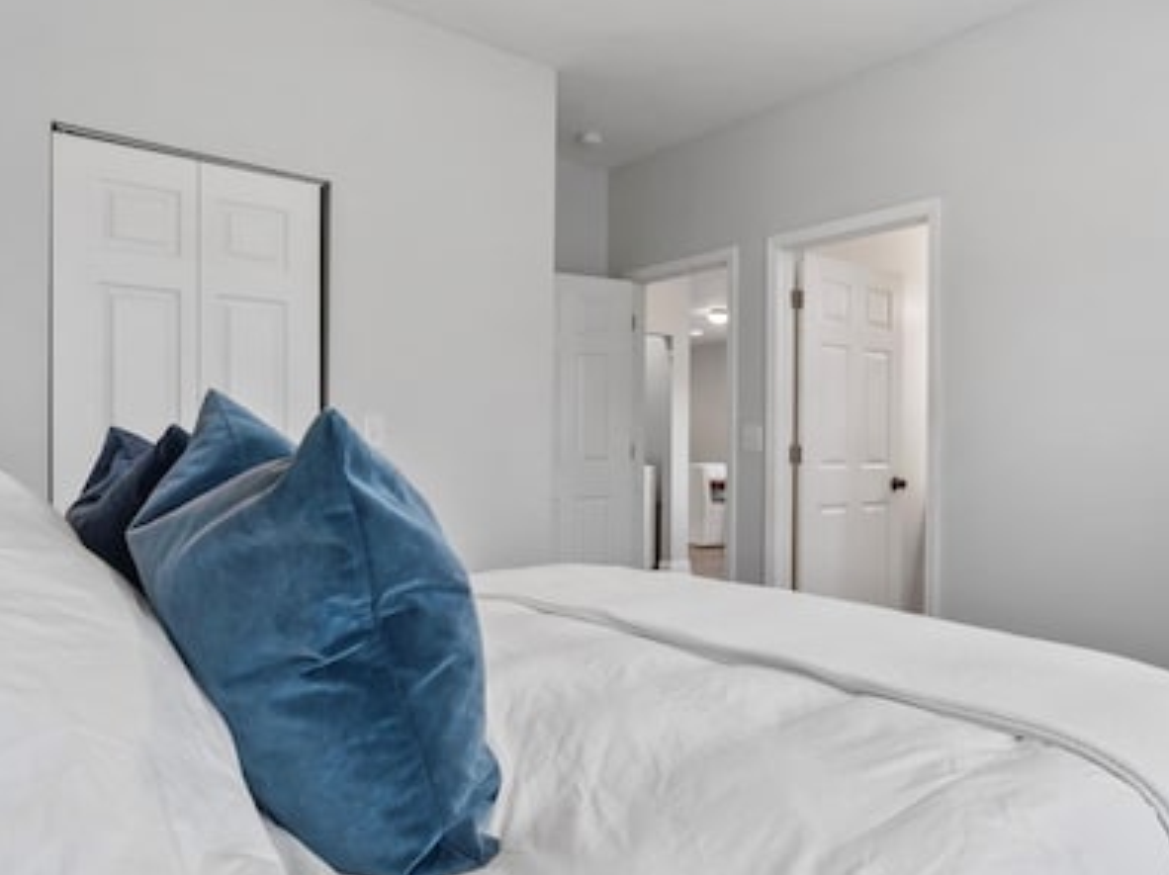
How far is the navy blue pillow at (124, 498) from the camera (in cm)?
119.9
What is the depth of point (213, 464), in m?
1.066
